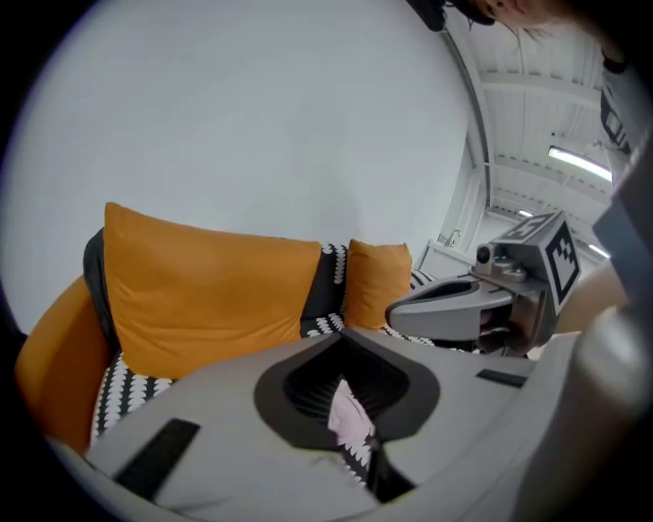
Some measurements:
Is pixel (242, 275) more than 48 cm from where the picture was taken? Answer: No
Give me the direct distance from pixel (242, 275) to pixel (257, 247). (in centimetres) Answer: Straight line: 7.3 cm.
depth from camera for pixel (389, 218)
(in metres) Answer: It's roughly 0.861 m from the lens.
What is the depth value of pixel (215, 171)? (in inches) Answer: I'd say 13.5 in.
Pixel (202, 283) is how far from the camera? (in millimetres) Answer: The depth is 239 mm.
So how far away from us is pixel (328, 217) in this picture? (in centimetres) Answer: It's about 62.4 cm away.
